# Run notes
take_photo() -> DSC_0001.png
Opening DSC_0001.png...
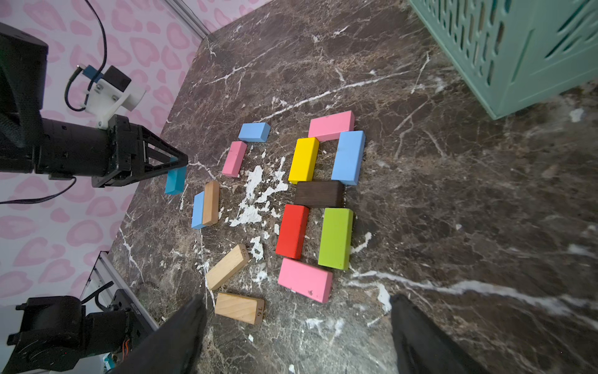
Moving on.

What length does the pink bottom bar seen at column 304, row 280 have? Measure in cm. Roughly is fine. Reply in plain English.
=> About 6 cm, I think.
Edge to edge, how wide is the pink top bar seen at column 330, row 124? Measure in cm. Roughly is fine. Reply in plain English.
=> Around 3 cm, I'd say.
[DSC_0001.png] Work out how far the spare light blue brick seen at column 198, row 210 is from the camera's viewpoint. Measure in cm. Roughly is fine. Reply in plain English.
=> 38 cm or so.
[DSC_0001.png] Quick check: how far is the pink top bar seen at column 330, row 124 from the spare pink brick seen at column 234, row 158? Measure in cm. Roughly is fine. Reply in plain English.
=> Somewhere around 18 cm.
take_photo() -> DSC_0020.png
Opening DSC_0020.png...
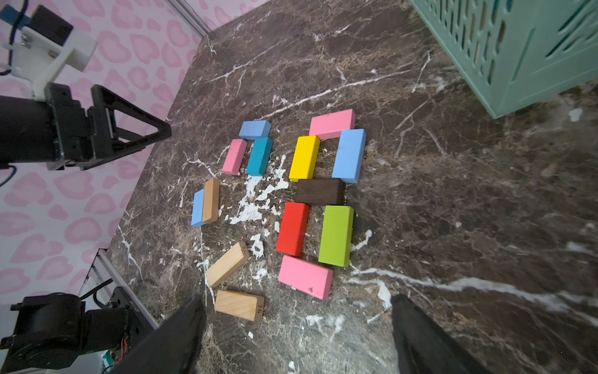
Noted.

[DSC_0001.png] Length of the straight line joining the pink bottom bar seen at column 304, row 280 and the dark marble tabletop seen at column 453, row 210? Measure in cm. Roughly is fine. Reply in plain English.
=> roughly 16 cm
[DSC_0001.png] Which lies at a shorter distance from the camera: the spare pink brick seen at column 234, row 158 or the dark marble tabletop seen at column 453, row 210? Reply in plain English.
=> The dark marble tabletop.
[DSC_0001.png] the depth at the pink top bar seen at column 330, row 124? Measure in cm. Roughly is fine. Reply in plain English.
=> Estimated at 28 cm.
